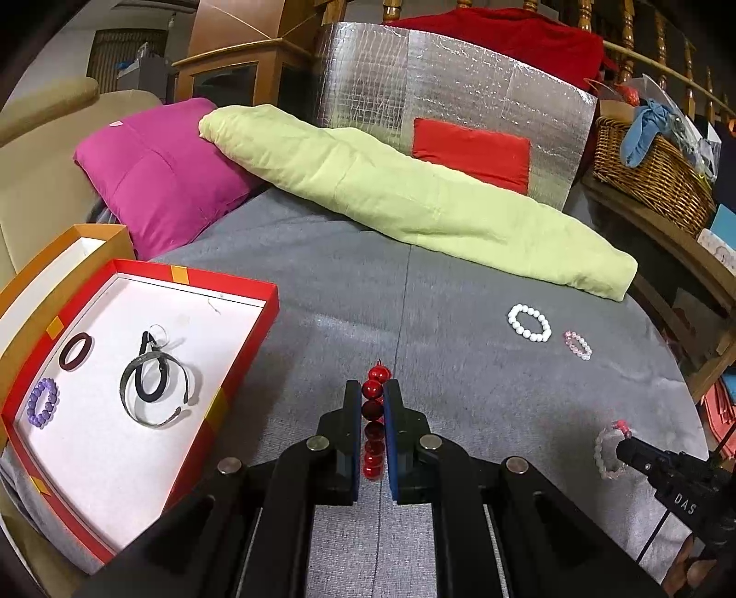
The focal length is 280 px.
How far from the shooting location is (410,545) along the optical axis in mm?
127

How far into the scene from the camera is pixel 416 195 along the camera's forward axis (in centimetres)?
38.9

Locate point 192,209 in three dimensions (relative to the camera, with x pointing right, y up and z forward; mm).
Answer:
(-267, 162, 349)

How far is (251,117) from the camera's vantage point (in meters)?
0.343

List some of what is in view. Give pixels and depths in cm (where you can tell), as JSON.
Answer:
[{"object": "red tray", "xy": [256, 331], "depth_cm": 21.1}, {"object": "red bead bracelet", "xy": [372, 413]}, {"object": "silver cuff", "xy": [126, 378]}]

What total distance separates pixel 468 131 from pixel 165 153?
85.2cm

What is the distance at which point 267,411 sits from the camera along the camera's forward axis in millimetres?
184

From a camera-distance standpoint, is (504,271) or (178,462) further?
(504,271)

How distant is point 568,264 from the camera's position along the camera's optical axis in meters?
0.404

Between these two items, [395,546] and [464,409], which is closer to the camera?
[395,546]

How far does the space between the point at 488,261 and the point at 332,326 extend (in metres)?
0.289

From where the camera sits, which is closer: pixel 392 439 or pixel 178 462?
pixel 392 439

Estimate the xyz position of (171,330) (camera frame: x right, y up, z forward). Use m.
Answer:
(-0.182, -0.014, 0.217)

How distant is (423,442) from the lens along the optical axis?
77mm

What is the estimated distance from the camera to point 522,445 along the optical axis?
0.184 metres

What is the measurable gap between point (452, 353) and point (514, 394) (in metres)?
0.072

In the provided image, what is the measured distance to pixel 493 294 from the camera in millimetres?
353

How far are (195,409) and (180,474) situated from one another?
0.063 metres
